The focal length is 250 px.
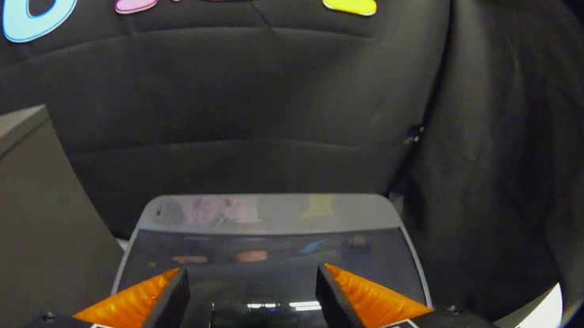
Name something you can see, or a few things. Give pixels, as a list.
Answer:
- washer [267,247]

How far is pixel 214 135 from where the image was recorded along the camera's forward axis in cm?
68.9

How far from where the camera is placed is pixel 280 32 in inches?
21.54

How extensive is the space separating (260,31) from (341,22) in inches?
8.35

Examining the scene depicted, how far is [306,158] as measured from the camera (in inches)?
31.66

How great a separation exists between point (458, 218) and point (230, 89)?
0.812m

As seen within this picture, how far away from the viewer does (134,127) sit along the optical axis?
2.010 feet

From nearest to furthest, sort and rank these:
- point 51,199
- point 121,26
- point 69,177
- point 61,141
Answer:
point 51,199
point 69,177
point 121,26
point 61,141

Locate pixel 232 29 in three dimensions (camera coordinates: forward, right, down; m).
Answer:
(0.518, -0.130, -0.373)

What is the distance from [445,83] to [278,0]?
56.4cm

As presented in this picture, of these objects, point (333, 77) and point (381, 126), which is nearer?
point (333, 77)

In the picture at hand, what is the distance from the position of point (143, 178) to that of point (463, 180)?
3.335ft

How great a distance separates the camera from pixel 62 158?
166 mm

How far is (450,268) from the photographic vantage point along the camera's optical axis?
67.0 centimetres

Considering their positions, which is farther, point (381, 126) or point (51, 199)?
point (381, 126)

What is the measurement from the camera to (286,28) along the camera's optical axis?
1.779ft

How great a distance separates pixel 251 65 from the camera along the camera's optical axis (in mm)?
589

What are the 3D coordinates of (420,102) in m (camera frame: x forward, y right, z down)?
(0.744, 0.433, -0.228)
